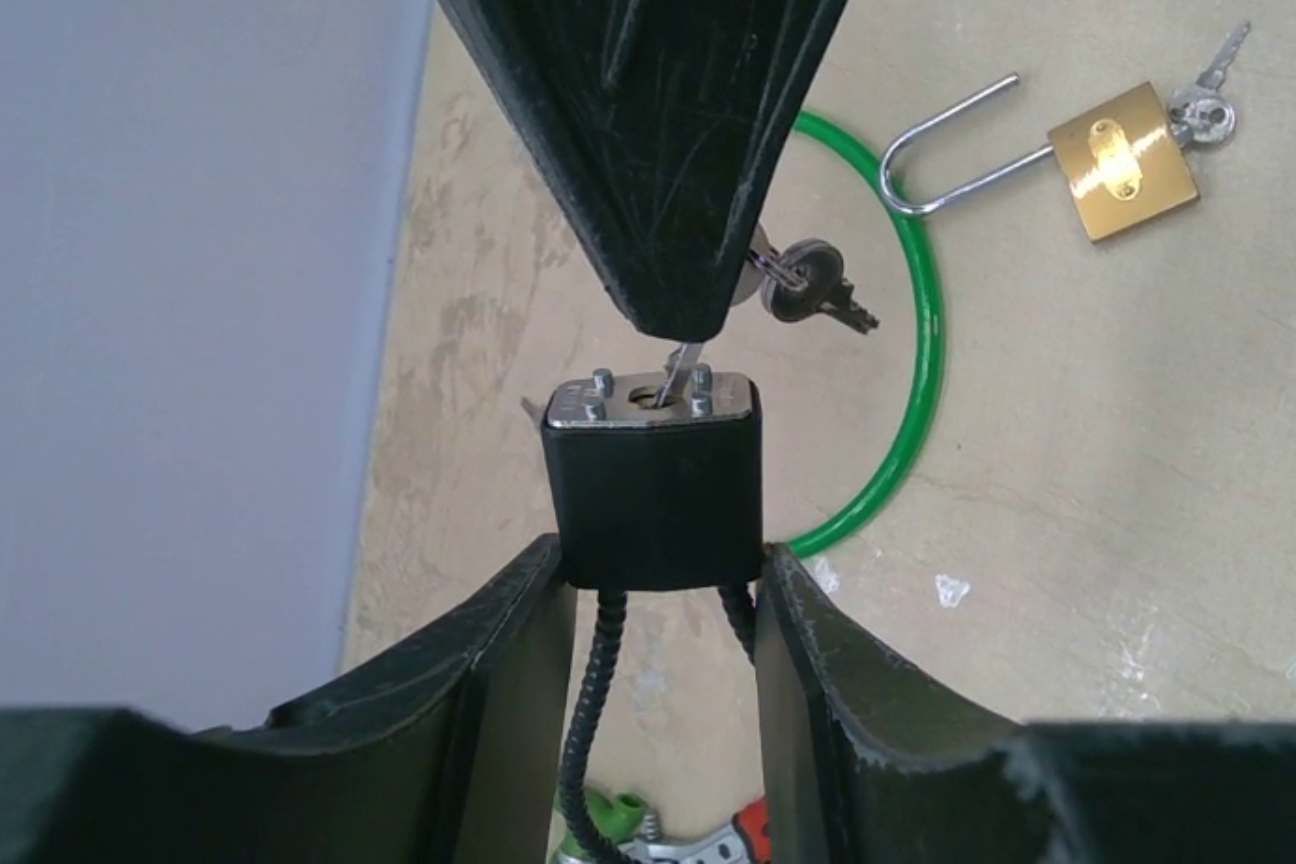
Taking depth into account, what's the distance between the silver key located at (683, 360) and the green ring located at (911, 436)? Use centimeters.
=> Around 30 cm
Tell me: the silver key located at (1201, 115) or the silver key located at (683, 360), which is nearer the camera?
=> The silver key located at (683, 360)
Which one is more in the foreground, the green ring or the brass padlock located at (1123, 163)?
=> The brass padlock
